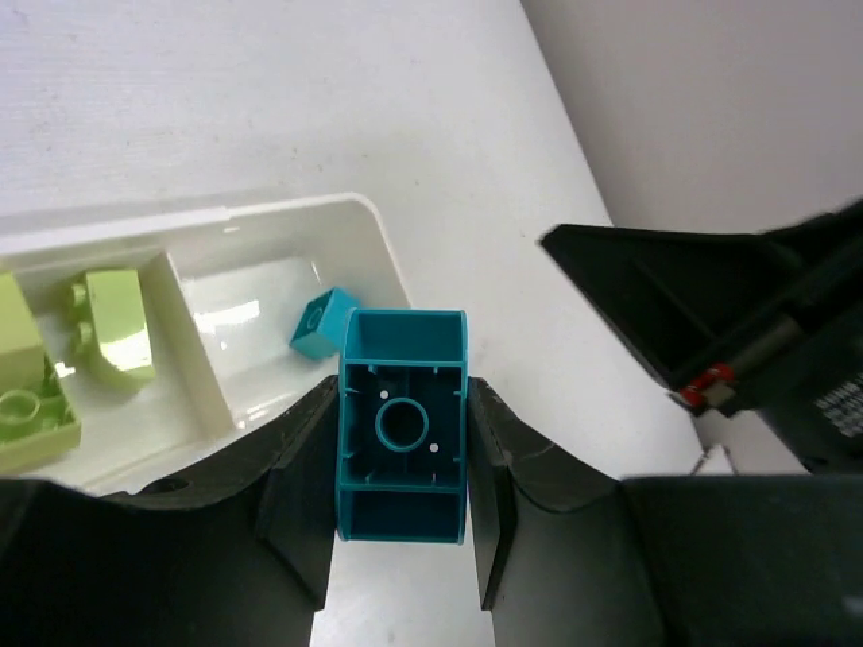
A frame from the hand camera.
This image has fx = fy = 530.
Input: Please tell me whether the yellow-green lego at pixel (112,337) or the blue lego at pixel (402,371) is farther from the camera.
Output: the yellow-green lego
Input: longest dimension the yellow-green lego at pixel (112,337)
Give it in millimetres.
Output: 47 millimetres
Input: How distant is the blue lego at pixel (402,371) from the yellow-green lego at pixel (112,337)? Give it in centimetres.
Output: 13.8 centimetres
